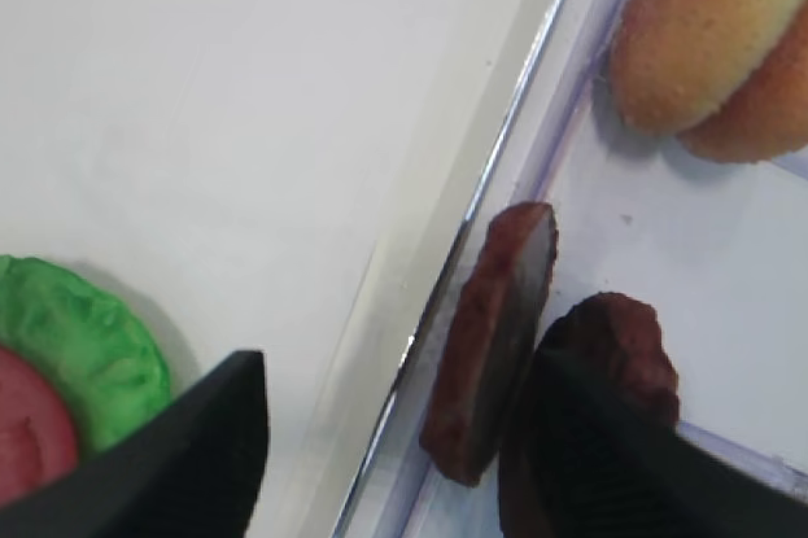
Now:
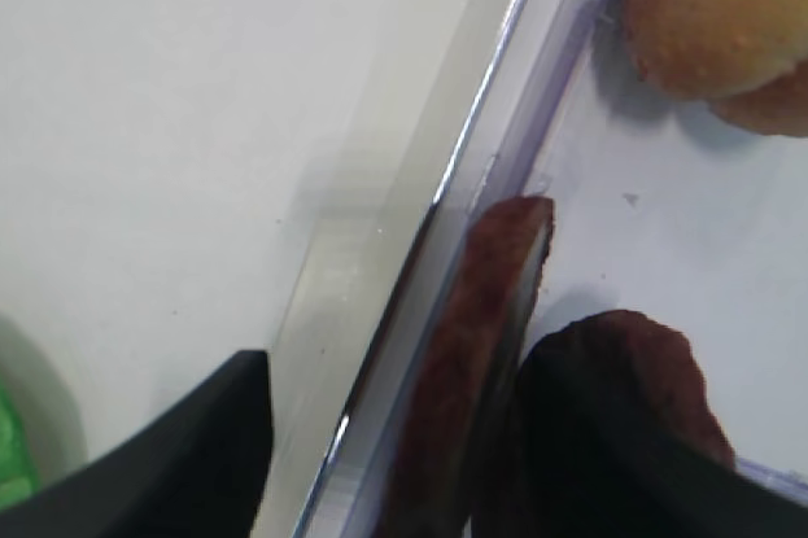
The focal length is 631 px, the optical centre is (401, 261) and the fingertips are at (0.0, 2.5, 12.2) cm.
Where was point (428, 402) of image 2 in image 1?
[460, 330]
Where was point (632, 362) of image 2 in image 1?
[611, 321]
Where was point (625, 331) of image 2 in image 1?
[608, 303]
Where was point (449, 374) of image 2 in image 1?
[474, 312]
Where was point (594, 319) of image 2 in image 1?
[589, 300]
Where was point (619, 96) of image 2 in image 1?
[614, 139]
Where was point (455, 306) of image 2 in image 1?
[478, 268]
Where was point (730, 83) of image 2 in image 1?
[679, 121]
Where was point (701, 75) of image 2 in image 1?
[657, 116]
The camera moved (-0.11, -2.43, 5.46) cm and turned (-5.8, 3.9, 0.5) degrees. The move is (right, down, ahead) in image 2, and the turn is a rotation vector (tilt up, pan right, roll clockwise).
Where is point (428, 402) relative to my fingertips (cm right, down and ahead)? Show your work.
Match in image 1: (460, 330)
Lens distortion: small
With the camera's turn undone = (460, 330) rotated by (5.8, -3.9, -0.5) degrees = (417, 265)
Parallax in y = 265 - 402 = -137 px
Pixels from centre = 265 - 261 = 4 px
Depth = (focal length * move down - pixels from centre * move ahead) / parallax = (631 * (-2.43) - 4 * 5.46) / (-137) = (-1533.33 - 21.84) / (-137) = -1555.17 / (-137) = 11.4 cm
Right of the camera = (x - centre x) * depth / focal length = (428 - 401) * 11.4 / 631 = 0.5 cm
Down from the camera = (y - centre y) * depth / focal length = (402 - 261) * 11.4 / 631 = 2.5 cm
Offset = (right, down, depth) - fingertips = (0.5, 2.5, 11.4) - (0.0, 2.5, 12.2) = (0.5, 0.0, -0.8) cm
Between the fingers? yes
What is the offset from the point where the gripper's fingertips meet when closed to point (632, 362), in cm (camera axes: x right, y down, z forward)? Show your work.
Match in image 1: (611, 321)
Lens distortion: small
With the camera's turn undone = (611, 321) rotated by (5.8, -3.9, -0.5) degrees = (564, 255)
Parallax in y = 255 - 362 = -107 px
Pixels from centre = 255 - 261 = -6 px
Depth = (focal length * move down - pixels from centre * move ahead) / parallax = (631 * (-2.43) - (-6) * 5.46) / (-107) = (-1533.33 - (-32.76)) / (-107) = -1500.57 / (-107) = 14.0 cm
Right of the camera = (x - centre x) * depth / focal length = (632 - 401) * 14.0 / 631 = 5.1 cm
Down from the camera = (y - centre y) * depth / focal length = (362 - 261) * 14.0 / 631 = 2.2 cm
Offset = (right, down, depth) - fingertips = (5.1, 2.2, 14.0) - (0.0, 2.5, 12.2) = (5.1, -0.3, 1.8) cm
Between the fingers? no
